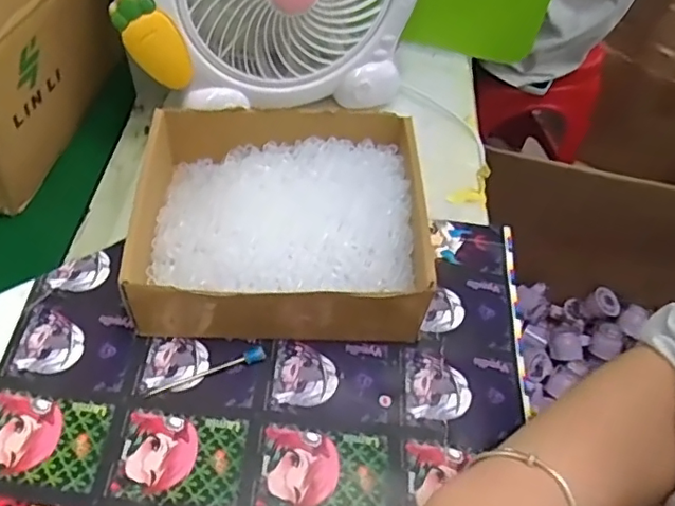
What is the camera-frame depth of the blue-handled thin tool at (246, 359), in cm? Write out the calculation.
Edges: (143, 393), (265, 352)
Actual size parallel to the image plane ~ 9.0 cm
Size in the image = sqrt((265 - 143)**2 + (393 - 352)**2) = 129 px
Focal length ~ 610 px
Distance = focal length * actual size / size in the image = 610 * 9.0 / 129 = 42.6 cm
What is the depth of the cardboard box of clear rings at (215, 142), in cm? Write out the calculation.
Edges: (122, 254), (434, 252)
Actual size parallel to the image plane ~ 24.1 cm
Size in the image = sqrt((434 - 122)**2 + (254 - 252)**2) = 312 px
Distance = focal length * actual size / size in the image = 610 * 24.1 / 312 = 47.1 cm
